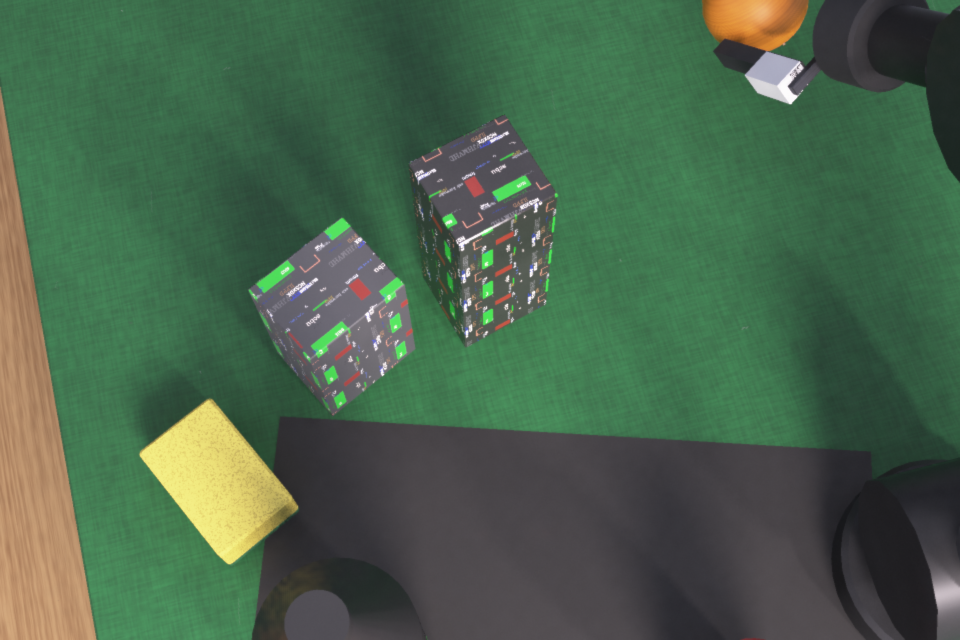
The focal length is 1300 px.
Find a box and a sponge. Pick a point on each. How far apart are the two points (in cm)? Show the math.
Box: at (336, 315), depth: about 84.5 cm
Sponge: at (219, 482), depth: about 89.7 cm
Offset in the image plane: about 14.4 cm
Depth offset = 89.7 - 84.5 = 5.2 cm
Distance = sqrt(offset in the image plane^2 + depth offset^2) = sqrt(14.4^2 + 5.2^2) = 15.3 cm
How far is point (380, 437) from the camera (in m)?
0.948
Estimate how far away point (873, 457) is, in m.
0.940
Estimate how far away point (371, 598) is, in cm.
64.6
